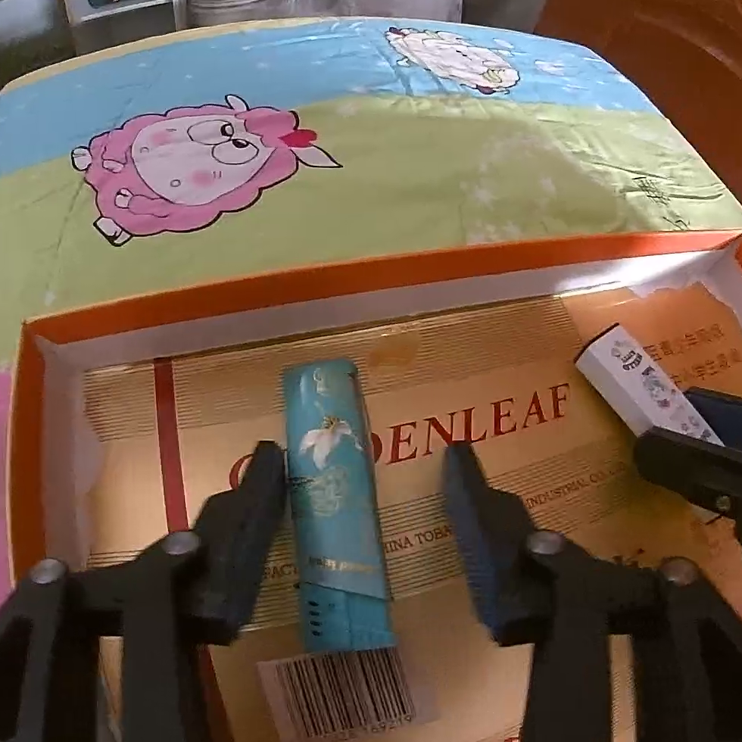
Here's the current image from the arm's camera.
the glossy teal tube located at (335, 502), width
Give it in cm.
That'd be about 2.2 cm.
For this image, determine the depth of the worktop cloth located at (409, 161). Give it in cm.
Its depth is about 20.9 cm.
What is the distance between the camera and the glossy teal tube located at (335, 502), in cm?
Depth: 11.2 cm.
